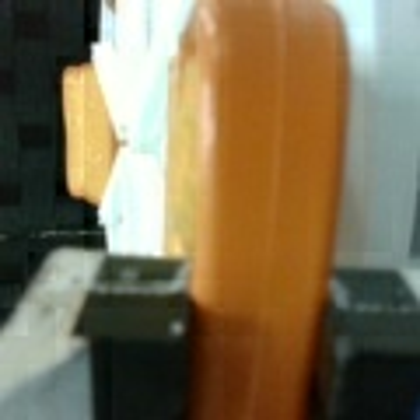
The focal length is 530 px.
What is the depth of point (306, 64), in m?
0.052
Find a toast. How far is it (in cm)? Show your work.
Pixel: (264, 201)
Edge pixels: (202, 209), (335, 211)
Size in pixels = √((335 - 202)² + (211 - 209)²) = 133 px
Actual size ≈ 1.4 cm
Depth = focal length · actual size / size in pixels = 530 · 1.4 / 133 = 5.6 cm
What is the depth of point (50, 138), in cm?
61.0
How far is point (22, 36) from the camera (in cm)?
56.0
